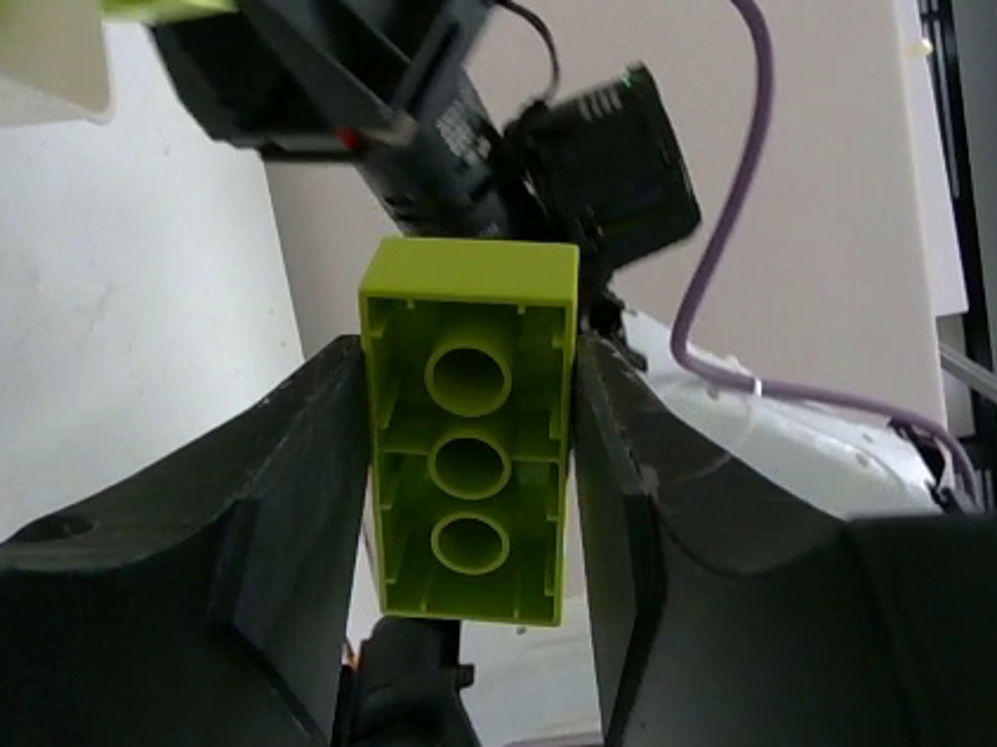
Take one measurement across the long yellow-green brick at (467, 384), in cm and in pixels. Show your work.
Actual size ≈ 6.4 cm
Endpoints: (467, 241), (467, 618)
Size in the image = 618 − 241 = 377 px
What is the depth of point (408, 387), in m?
0.15
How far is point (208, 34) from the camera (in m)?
0.29
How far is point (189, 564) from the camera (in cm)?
6.3
